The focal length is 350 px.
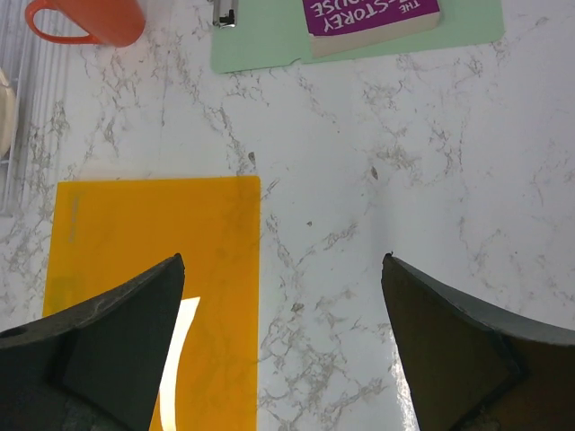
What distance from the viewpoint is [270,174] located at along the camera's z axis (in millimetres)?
368

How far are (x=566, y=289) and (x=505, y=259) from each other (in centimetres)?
5.1

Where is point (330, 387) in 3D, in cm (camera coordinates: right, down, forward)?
(4.0, 15.6, 31.8)

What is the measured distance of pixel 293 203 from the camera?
356mm

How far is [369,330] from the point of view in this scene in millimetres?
319

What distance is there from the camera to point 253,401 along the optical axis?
329 millimetres

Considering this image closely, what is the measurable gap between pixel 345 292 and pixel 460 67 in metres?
0.249

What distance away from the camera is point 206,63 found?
41.1cm

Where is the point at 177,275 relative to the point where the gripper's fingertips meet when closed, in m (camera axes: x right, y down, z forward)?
(-0.042, 0.003, -0.006)

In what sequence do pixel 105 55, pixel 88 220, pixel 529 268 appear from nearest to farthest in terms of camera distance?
pixel 529 268
pixel 88 220
pixel 105 55

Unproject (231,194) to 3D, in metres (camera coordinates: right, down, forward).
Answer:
(-0.057, -0.023, 0.371)

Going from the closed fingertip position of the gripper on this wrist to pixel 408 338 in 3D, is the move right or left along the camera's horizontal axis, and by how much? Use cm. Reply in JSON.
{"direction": "right", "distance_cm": 4.3}

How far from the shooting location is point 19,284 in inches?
16.21

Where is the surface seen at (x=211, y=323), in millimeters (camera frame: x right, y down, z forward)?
(-74, 107, 350)

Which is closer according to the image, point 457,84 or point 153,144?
point 457,84

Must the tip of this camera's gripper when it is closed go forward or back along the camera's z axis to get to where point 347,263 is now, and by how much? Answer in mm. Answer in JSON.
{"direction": "forward", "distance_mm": 185}

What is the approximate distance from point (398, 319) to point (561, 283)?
0.836ft

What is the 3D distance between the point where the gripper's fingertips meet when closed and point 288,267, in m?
0.199

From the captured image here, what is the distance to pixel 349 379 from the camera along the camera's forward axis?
31.5cm

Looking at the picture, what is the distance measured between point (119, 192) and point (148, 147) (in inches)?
2.43

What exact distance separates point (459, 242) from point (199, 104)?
0.310 metres

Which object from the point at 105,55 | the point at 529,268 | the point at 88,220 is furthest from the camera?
the point at 105,55

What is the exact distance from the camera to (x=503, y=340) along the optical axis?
0.218ft

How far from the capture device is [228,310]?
349 millimetres

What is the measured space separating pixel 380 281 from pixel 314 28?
257mm

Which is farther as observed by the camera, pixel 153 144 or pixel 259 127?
pixel 153 144

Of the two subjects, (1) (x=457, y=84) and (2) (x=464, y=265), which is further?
(1) (x=457, y=84)
